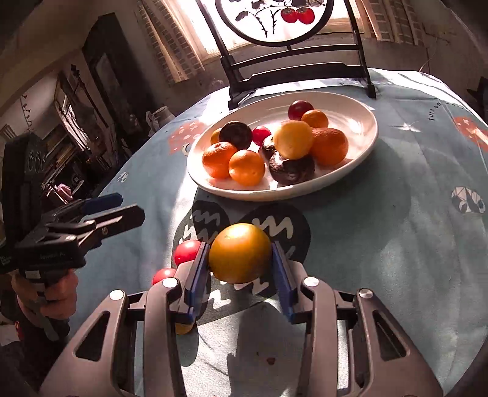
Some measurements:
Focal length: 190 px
Question: Tell me if the orange located at [246, 164] is wider than 5 centimetres.
Answer: No

Question: Tell me if the fruit located at [239, 255] is wider than 8 centimetres.
Answer: No

Question: Which has more distance from the camera: the red tomato located at [185, 253] or the orange located at [246, 164]?
Answer: The orange

Question: Tell me the distance between the camera and the fruit located at [239, 255].
Answer: 10.2 centimetres

